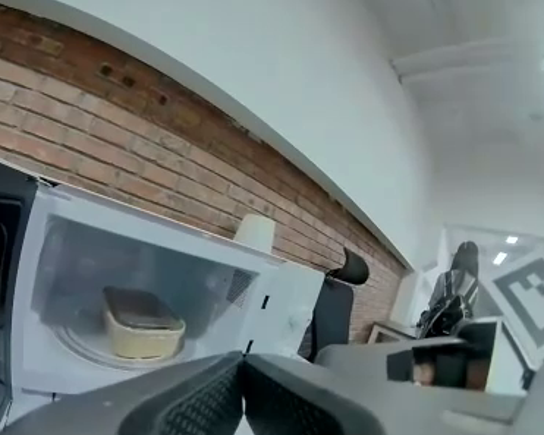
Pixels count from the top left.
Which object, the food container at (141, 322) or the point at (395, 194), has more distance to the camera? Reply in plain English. The point at (395, 194) is deeper.
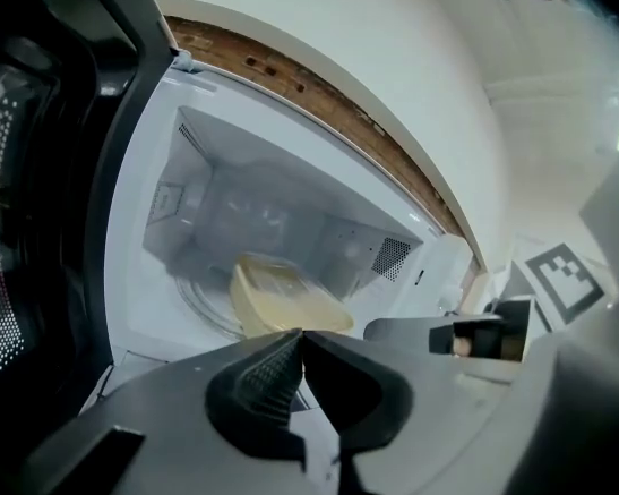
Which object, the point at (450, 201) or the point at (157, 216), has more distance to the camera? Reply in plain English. The point at (450, 201) is deeper.
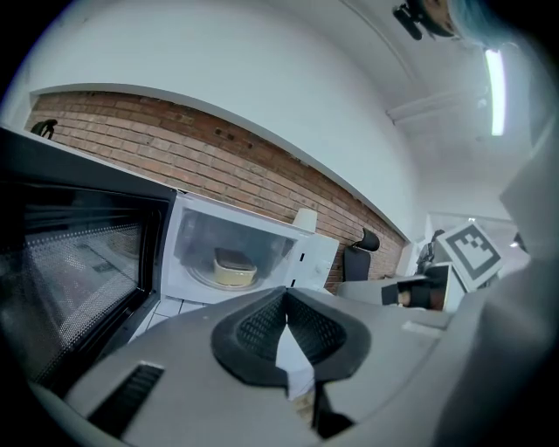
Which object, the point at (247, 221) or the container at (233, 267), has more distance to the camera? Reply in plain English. The container at (233, 267) is deeper.
